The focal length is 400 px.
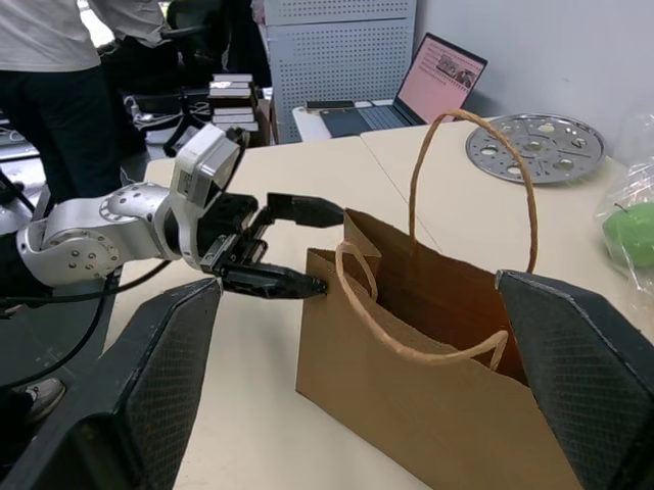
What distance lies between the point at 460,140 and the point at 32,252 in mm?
683

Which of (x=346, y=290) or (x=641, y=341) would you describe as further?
(x=346, y=290)

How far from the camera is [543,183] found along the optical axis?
60.7 cm

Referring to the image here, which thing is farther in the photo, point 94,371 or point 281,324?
point 281,324

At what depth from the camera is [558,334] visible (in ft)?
0.26

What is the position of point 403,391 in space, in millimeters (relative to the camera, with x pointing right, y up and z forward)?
(54, -96, 262)

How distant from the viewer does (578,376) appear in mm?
71

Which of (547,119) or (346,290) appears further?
(547,119)

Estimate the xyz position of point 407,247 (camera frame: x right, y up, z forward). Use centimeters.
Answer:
(5.8, -0.2, 26.8)

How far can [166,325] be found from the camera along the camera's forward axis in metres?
0.07

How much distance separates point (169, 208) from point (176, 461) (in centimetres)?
27.4

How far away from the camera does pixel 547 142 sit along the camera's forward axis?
2.247 feet

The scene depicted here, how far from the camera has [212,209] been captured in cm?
31.0

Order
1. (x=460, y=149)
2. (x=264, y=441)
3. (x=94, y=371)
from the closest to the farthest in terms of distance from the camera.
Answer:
(x=94, y=371)
(x=264, y=441)
(x=460, y=149)

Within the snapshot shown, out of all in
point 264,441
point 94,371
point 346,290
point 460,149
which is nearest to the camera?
point 94,371

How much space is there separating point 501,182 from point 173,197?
527 millimetres

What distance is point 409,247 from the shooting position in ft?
0.88

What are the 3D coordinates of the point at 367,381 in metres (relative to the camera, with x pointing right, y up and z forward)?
(0.034, -0.097, 0.287)

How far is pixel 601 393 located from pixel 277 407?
0.33 meters

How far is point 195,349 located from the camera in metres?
0.08

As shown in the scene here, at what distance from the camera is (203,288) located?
9.2 centimetres

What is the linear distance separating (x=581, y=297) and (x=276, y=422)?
321mm

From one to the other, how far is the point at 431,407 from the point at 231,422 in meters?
0.18
